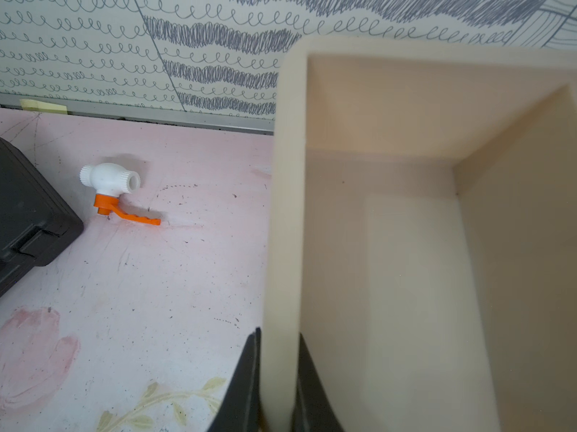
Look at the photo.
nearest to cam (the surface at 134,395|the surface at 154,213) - the surface at 134,395
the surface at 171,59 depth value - 31.7 cm
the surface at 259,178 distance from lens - 36.6 cm
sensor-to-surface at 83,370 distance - 28.4 cm
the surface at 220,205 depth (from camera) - 35.1 cm
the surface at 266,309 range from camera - 6.8 cm
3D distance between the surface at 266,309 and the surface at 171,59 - 36.9 cm
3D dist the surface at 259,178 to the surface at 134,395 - 30.0 cm
